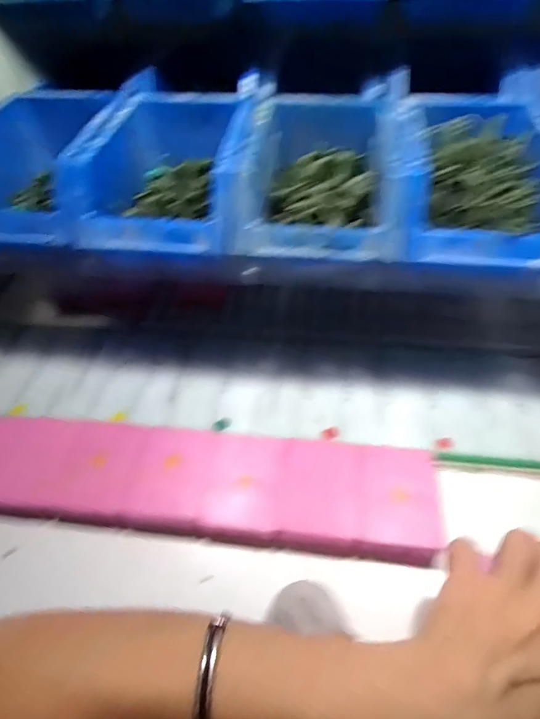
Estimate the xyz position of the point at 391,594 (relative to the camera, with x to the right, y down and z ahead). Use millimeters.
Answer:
(80, 156, 288)

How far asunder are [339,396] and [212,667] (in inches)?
9.98

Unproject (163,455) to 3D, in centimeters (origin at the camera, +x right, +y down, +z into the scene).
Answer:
(-8.6, 7.8, 35.2)

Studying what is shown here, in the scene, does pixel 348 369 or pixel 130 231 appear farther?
pixel 348 369

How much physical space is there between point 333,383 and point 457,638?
23.5 centimetres

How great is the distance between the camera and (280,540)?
0.315 m

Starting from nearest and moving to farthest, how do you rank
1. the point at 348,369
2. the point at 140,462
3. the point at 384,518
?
the point at 384,518 → the point at 140,462 → the point at 348,369

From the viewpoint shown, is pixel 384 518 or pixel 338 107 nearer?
pixel 384 518

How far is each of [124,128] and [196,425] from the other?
0.266 meters

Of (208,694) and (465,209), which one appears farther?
(465,209)

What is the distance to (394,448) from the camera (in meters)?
0.360

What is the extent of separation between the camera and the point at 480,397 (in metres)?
0.389

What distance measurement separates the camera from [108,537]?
0.331 meters

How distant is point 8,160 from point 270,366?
0.994 feet

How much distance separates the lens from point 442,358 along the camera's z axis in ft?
1.400

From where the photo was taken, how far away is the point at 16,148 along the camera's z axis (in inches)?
15.68

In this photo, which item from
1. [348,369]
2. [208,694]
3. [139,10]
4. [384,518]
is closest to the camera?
[208,694]

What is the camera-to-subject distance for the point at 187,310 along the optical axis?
48.8cm

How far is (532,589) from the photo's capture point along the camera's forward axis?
0.224 m

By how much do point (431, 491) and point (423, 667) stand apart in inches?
5.77

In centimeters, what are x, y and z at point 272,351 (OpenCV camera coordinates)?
(0.2, -0.9, 45.6)

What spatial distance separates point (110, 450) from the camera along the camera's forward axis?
14.50 inches

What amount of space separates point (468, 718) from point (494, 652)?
3.1cm
